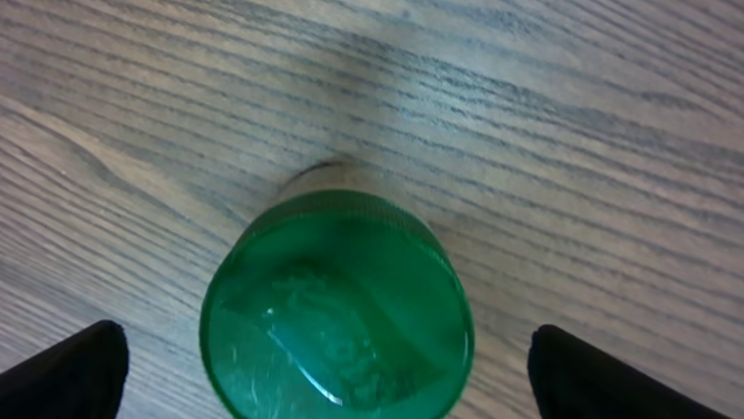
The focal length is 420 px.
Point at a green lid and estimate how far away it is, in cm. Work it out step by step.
Pixel: (336, 326)
Edge pixels: (202, 308), (468, 308)
Size in the image = 468 - 202 = 266 px
True size ≈ 6.1 cm
Depth = focal length · true size / size in the image = 420 · 6.1 / 266 = 9.6 cm
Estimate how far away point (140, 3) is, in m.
0.170
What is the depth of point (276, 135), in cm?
17.5
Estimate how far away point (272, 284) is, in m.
0.096
